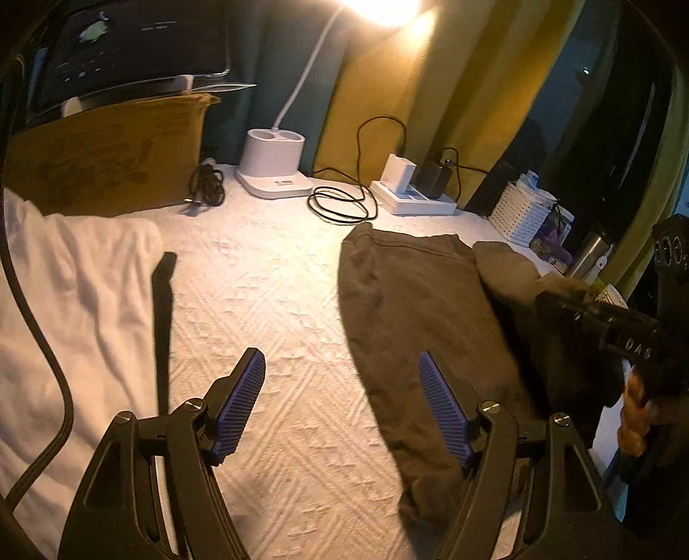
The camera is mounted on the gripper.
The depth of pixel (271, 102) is 30.7 cm.
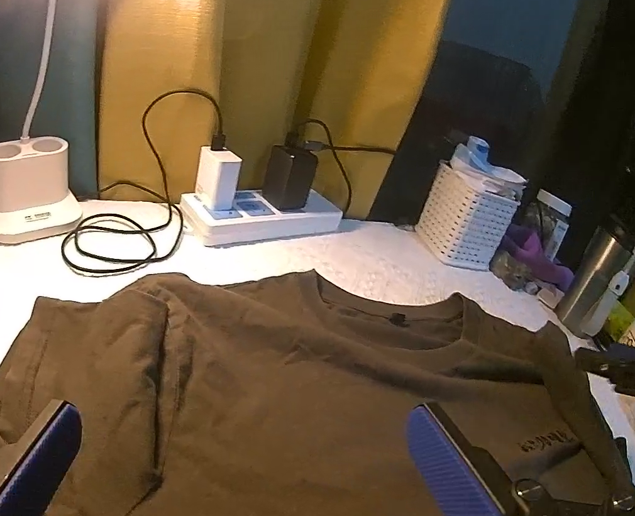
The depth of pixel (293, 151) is 41.1 cm.
